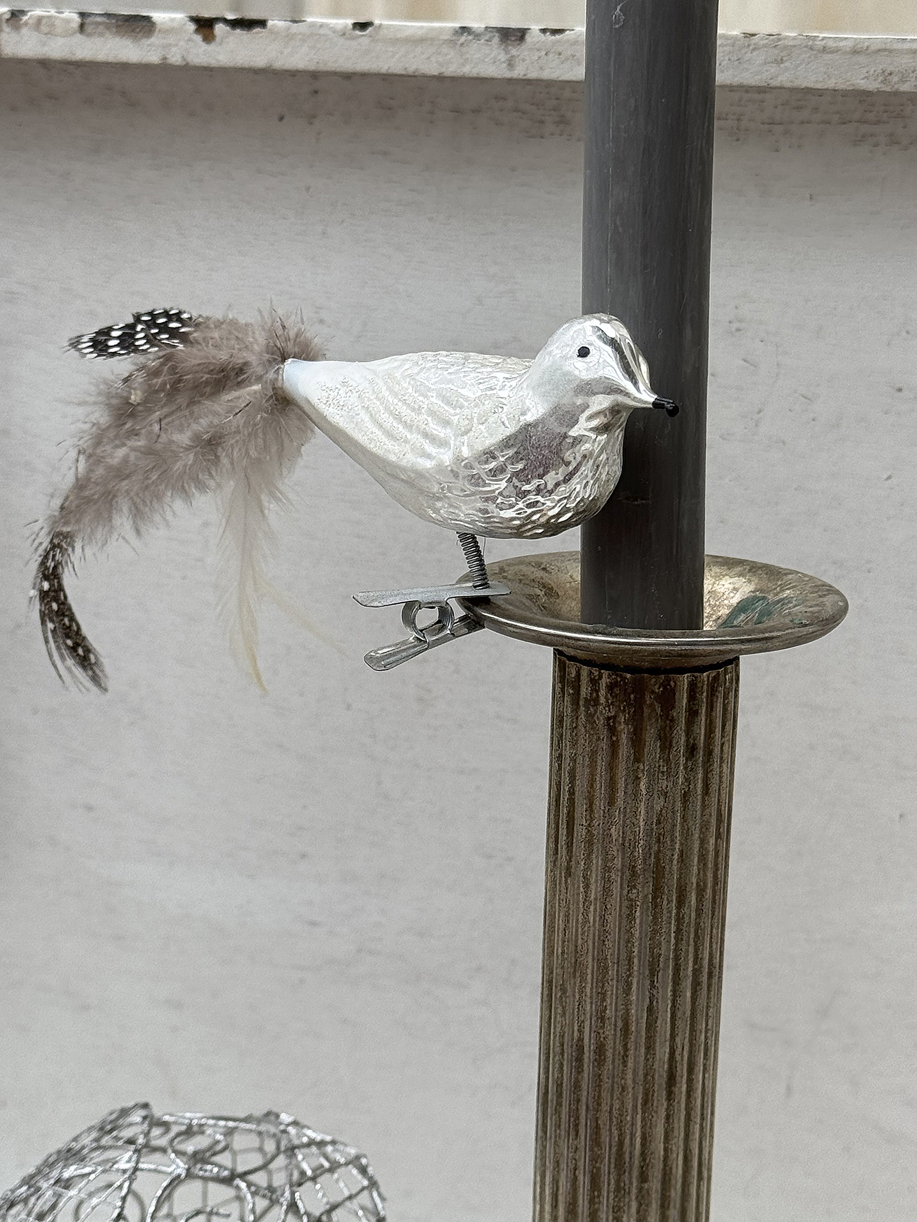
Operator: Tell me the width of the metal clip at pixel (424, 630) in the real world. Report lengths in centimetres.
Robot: 1 centimetre
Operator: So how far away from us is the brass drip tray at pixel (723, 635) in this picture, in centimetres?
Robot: 34 centimetres
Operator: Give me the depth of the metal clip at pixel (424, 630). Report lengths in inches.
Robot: 15 inches
